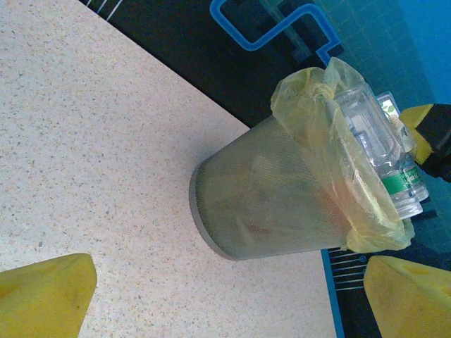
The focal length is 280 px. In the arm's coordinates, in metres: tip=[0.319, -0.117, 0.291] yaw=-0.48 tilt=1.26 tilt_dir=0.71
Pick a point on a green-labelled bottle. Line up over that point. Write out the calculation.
Green-labelled bottle: pixel (398, 183)
Going straight down, the gripper lands: left of the image
Error right in the image ~ 0.280 m
Error up in the image ~ 0.154 m
Image right, in the arm's axes = (cos(yaw), sin(yaw)) = (cos(-0.48), sin(-0.48)) = (0.887, -0.462)
Image up, in the arm's axes = (-sin(yaw), cos(yaw)) = (0.462, 0.887)
Move = error right * image right + error up * image up = 0.280 * (0.887, -0.462) + 0.154 * (0.462, 0.887) = (0.320, 0.007) m
Target = tip + move = (0.319, -0.117) + (0.320, 0.007) = (0.639, -0.110) m
Distance to move = sqrt(0.320**2 + 0.007**2) = 0.320 m
Lined up to begin with (within 0.02 m)? 0.320 >= 0.02, so no
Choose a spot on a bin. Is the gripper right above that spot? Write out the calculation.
Bin: pixel (268, 204)
Going straight down, the gripper lands: left of the image
Error right in the image ~ 0.218 m
Error up in the image ~ 0.152 m
Image right, in the arm's axes = (cos(yaw), sin(yaw)) = (cos(-0.48), sin(-0.48)) = (0.887, -0.462)
Image up, in the arm's axes = (-sin(yaw), cos(yaw)) = (0.462, 0.887)
Move = error right * image right + error up * image up = 0.218 * (0.887, -0.462) + 0.152 * (0.462, 0.887) = (0.264, 0.034) m
Target = tip + move = (0.319, -0.117) + (0.264, 0.034) = (0.583, -0.083) m
Distance to move = sqrt(0.264**2 + 0.034**2) = 0.266 m
Lined up (within 0.02 m)? 0.266 >= 0.02, so no
